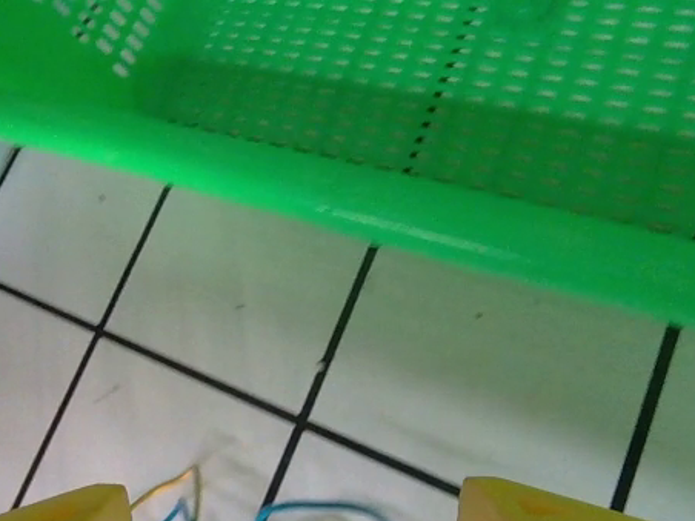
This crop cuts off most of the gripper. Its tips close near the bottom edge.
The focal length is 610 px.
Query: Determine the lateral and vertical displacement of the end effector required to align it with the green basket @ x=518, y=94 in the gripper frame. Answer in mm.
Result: To line the gripper up with the green basket @ x=518, y=94 in its own frame, it should move 86 mm right and 37 mm up.
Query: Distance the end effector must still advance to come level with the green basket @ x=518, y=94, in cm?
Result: The axial distance from the jaws to the green basket @ x=518, y=94 is 16.2 cm.
